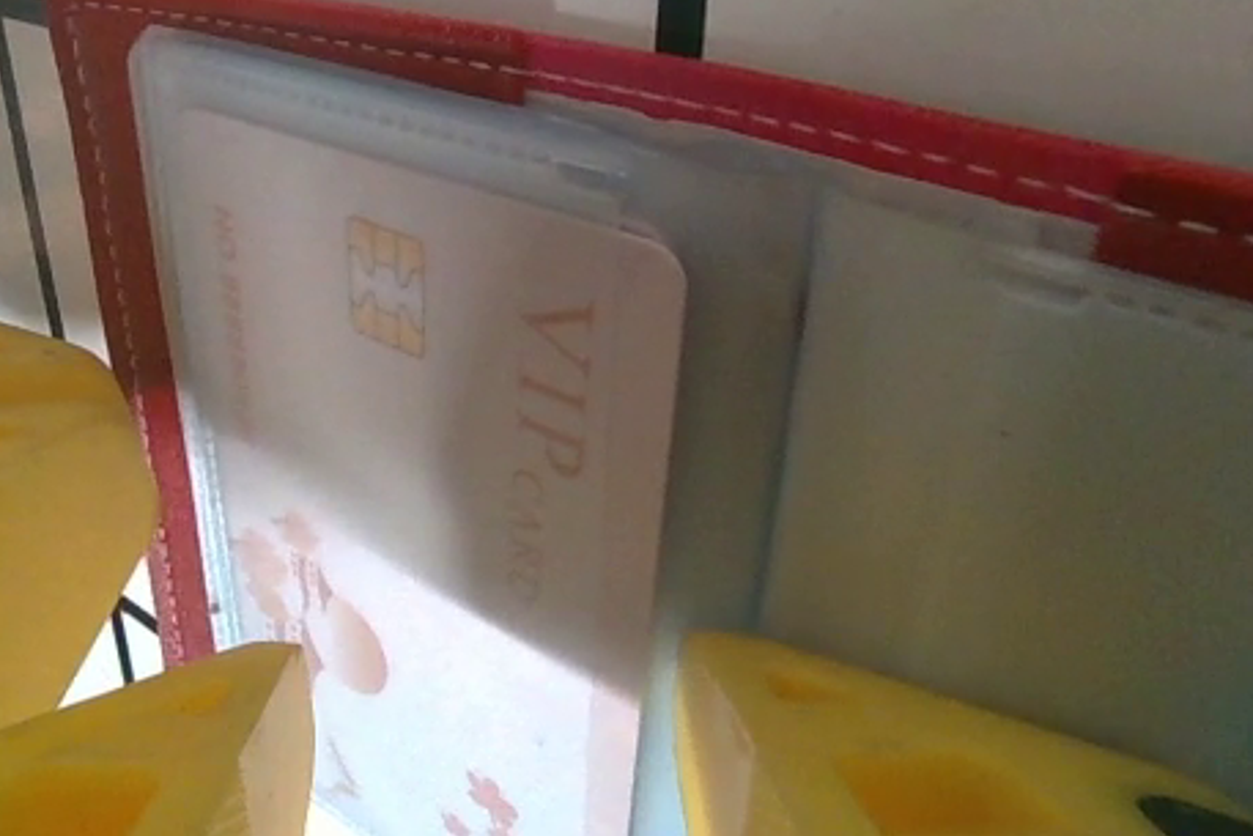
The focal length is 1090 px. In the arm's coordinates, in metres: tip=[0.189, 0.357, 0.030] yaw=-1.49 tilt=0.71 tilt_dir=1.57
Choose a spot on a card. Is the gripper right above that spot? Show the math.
Card: at (412, 418)
Spot straight below the gripper: (540, 650)
Gap right in the image ≈ -0.012 m
Gap up in the image ≈ 0.020 m
Image right, in the arm's axes = (cos(yaw), sin(yaw)) = (cos(-1.49), sin(-1.49)) = (0.081, -0.997)
Image up, in the arm's axes = (-sin(yaw), cos(yaw)) = (0.997, 0.081)
Move = gap right × image right + gap up × image up = -0.012 × (0.081, -0.997) + 0.020 × (0.997, 0.081) = (0.019, 0.014) m
Goal = tip + move = (0.189, 0.357) + (0.019, 0.014) = (0.208, 0.371) m
Length of the move = √(0.019² + 0.014²) = 0.024 m
Lined up (within 0.02 m)? 0.024 ≥ 0.02, so no
